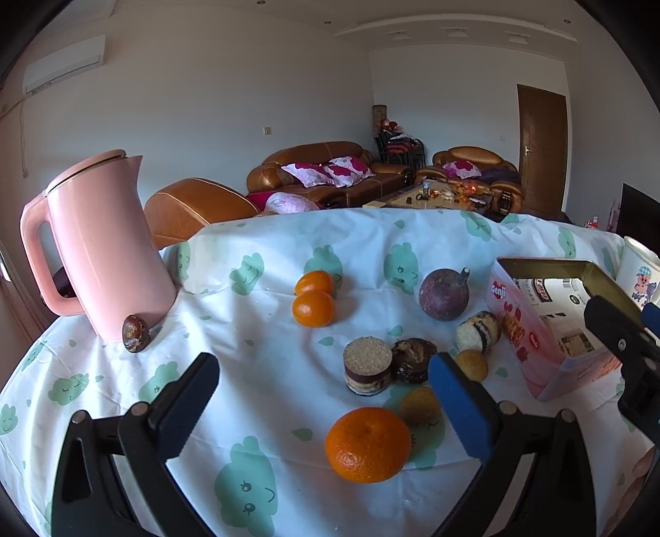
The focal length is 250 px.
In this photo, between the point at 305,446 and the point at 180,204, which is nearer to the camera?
the point at 305,446

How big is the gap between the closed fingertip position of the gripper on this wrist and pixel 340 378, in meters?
0.042

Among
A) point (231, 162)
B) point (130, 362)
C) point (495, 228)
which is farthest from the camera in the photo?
point (231, 162)

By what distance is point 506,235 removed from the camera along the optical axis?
214 mm

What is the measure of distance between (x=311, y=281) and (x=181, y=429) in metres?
0.158

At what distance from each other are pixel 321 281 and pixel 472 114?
440.2 cm

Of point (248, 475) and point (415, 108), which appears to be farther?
point (415, 108)

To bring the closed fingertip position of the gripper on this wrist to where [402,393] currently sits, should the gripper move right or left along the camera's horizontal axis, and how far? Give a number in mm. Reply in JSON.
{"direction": "right", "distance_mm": 50}

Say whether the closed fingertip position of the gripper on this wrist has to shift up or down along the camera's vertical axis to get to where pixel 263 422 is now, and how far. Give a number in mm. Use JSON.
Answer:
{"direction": "down", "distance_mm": 48}

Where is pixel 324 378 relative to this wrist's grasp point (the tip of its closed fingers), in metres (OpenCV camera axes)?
(0.002, 0.029, 0.029)

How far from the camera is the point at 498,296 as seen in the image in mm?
181

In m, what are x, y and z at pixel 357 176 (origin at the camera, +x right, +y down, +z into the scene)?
(0.392, -1.180, 2.629)

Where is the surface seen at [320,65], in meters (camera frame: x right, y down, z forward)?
(-0.027, -3.020, 2.552)

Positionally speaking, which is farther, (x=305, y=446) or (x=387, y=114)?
(x=387, y=114)

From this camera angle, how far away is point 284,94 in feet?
7.724

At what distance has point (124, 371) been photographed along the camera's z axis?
162 millimetres

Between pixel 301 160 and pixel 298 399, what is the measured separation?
9.023ft

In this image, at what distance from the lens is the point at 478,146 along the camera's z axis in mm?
3018

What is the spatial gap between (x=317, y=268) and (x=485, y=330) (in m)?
0.158

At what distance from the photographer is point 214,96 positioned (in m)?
1.774

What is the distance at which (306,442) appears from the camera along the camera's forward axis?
4.68 inches

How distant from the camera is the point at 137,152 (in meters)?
1.450

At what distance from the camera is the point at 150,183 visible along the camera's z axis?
164.5 centimetres

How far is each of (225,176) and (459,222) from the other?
2.452 m

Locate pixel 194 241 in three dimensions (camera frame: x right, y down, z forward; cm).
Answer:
(-14.9, -4.8, 26.5)

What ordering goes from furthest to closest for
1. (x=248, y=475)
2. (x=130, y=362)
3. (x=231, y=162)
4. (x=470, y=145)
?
(x=470, y=145) → (x=231, y=162) → (x=130, y=362) → (x=248, y=475)

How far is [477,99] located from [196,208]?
4263 mm
